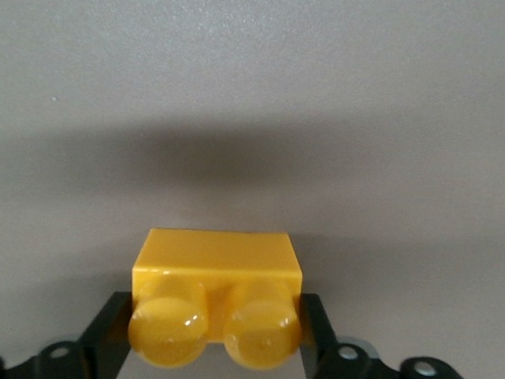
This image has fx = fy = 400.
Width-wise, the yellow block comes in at 6cm.
